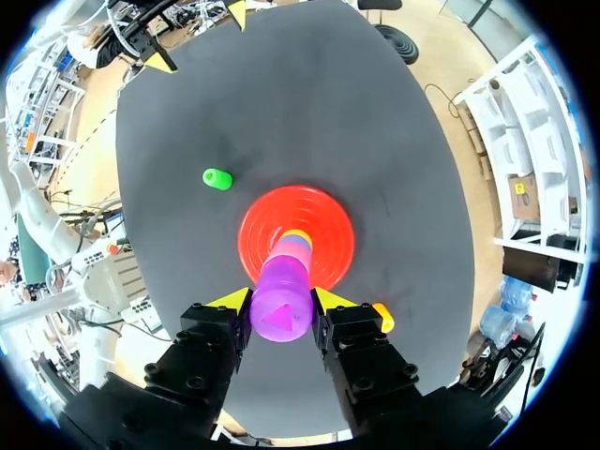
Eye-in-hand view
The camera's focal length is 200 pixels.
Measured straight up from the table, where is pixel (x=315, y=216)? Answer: About 2.1 centimetres.
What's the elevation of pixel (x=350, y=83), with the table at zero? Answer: About 0.0 centimetres.
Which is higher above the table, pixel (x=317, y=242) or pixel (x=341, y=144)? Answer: Pixel (x=317, y=242).
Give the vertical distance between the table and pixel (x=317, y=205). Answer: About 2.0 centimetres.
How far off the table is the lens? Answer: About 29.2 centimetres.
